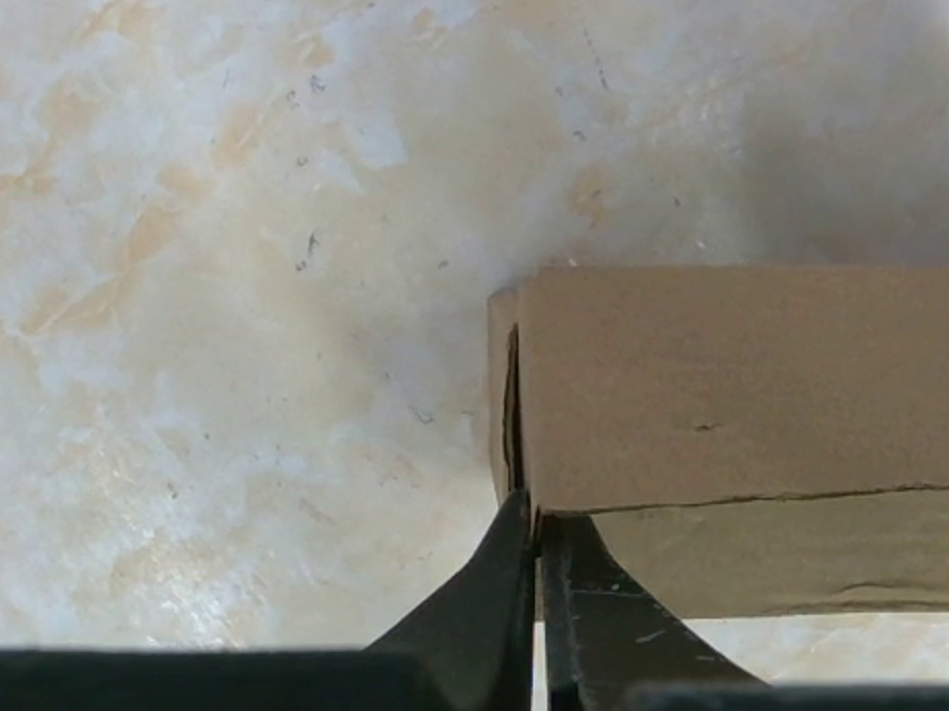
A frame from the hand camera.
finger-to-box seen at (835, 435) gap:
5 centimeters
